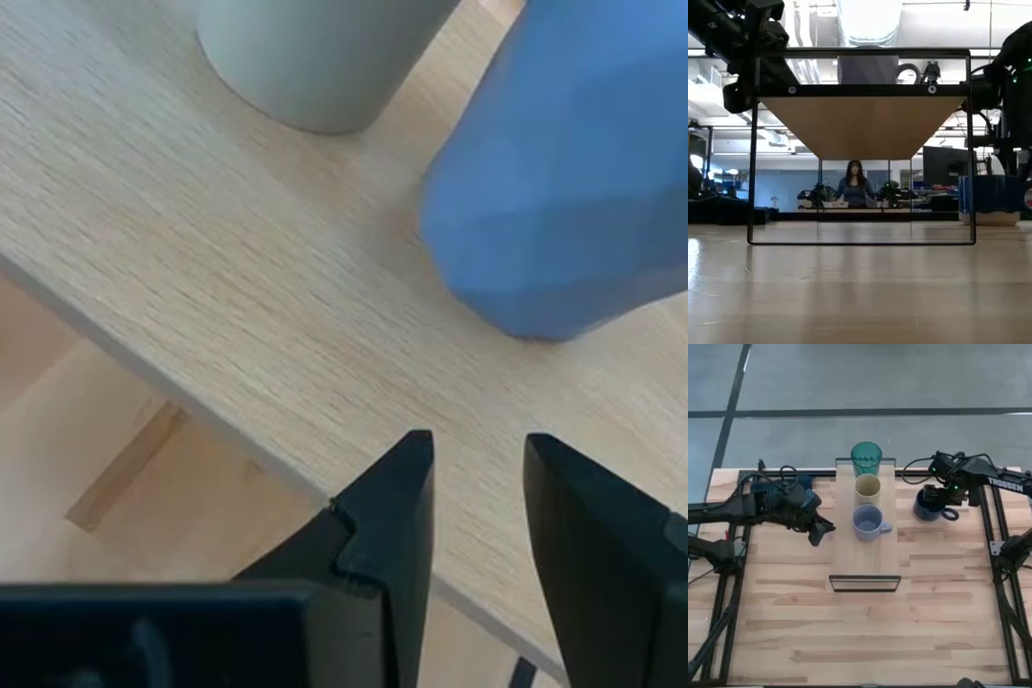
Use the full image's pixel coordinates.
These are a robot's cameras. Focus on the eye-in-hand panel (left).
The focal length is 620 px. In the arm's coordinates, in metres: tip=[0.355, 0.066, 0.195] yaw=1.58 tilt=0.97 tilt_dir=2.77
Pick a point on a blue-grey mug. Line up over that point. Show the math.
Blue-grey mug: pixel (672, 155)
Where the gripper would land: (380, 516)
Error right in the picture ≈ 0.017 m
Error up in the picture ≈ 0.048 m
Picture right, in the arm's axes = (cos(yaw), sin(yaw)) = (cos(1.58), sin(1.58)) = (-0.009, 1.000)
Picture up, in the arm's axes = (-sin(yaw), cos(yaw)) = (-1.000, -0.009)
Move = error right × picture right + error up × picture up = 0.017 × (-0.009, 1.000) + 0.048 × (-1.000, -0.009) = (-0.048, 0.017) m
New position = tip + move = (0.355, 0.066) + (-0.048, 0.017) = (0.307, 0.083) m
Length of the move = √((-0.048)² + 0.017²) = 0.051 m
Lined up before the move (within 0.02 m)? 0.051 ≥ 0.02, so no
